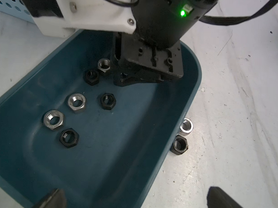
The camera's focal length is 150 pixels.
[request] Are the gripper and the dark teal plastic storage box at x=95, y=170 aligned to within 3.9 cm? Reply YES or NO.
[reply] NO
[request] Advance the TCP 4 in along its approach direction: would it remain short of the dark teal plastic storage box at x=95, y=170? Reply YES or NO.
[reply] NO
